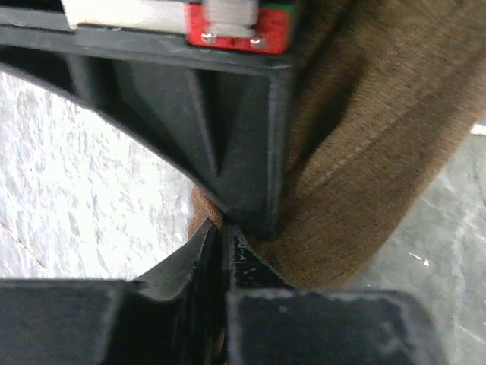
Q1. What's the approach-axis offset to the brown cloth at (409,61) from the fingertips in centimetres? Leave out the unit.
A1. 1.0

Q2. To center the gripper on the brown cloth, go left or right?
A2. right

